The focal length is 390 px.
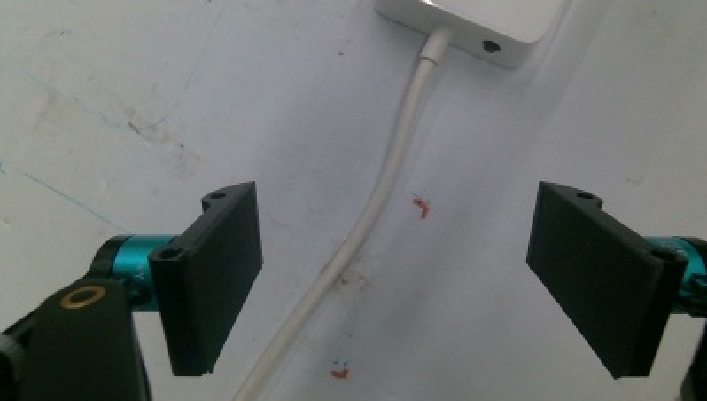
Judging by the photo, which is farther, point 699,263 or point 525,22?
point 525,22

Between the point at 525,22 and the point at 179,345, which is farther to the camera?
the point at 525,22

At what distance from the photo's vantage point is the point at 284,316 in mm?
206

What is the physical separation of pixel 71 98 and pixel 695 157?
0.340m

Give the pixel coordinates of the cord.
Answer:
[376,210]

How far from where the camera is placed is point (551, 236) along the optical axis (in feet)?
0.340

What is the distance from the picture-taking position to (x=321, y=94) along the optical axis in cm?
20.8

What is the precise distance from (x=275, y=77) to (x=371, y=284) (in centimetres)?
12.4

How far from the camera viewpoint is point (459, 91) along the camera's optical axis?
7.71 inches

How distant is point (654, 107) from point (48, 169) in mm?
336

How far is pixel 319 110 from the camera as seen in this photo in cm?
20.8

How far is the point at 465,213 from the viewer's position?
0.193 meters

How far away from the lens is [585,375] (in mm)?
179

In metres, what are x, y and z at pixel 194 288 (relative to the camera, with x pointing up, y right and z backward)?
(-0.017, -0.030, -0.074)

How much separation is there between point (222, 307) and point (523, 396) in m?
0.165

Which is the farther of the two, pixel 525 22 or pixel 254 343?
pixel 254 343

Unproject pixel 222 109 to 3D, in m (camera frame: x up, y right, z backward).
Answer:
(0.051, -0.074, -0.218)

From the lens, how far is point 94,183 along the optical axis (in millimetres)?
231
